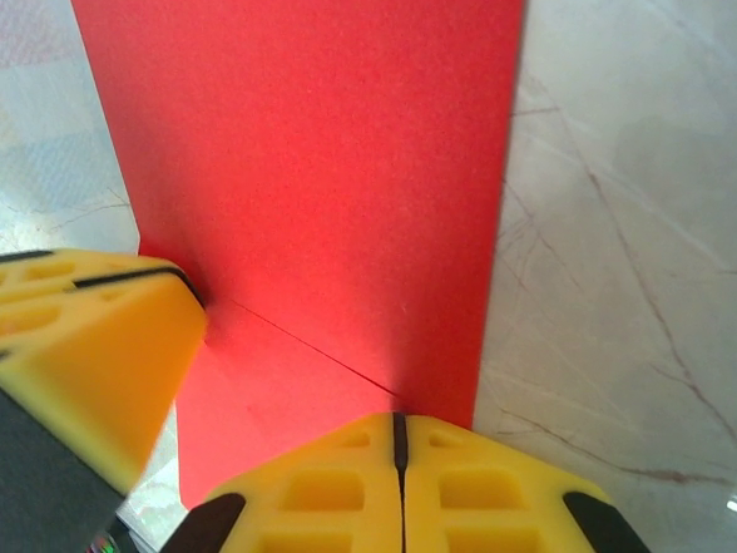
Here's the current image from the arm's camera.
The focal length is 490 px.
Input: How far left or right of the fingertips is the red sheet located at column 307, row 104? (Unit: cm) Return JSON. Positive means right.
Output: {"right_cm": -1.4}
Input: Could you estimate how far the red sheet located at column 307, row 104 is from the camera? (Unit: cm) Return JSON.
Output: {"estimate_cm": 7.3}
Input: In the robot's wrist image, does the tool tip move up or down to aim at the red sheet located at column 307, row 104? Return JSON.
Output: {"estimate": "up"}
